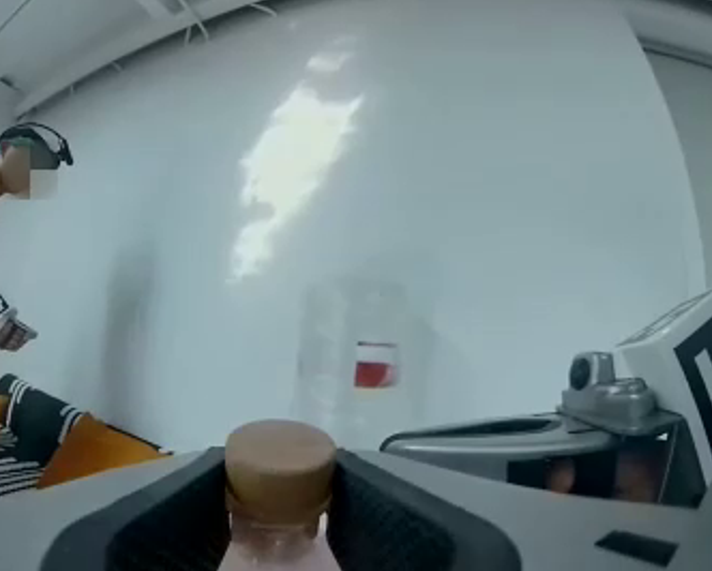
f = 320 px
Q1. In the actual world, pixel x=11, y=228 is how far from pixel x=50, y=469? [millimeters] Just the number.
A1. 1876

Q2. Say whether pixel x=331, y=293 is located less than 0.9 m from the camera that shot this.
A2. yes

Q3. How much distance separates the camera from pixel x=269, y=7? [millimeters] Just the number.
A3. 1304

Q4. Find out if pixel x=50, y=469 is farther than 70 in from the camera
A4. no

